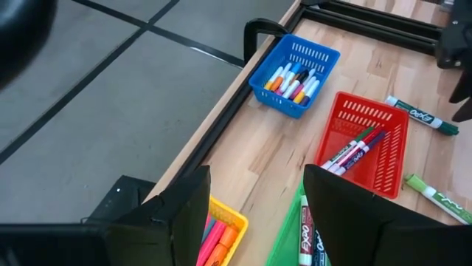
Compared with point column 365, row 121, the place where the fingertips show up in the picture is lower.
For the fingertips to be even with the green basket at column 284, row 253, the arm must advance 0.16 meters.
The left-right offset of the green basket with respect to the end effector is 0.06 meters to the right.
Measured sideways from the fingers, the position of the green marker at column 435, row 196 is 0.28 meters to the right.
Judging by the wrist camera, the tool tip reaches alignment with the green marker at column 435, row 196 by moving down.
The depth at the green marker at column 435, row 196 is 0.35 meters.
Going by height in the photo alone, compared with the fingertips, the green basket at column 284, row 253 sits lower.
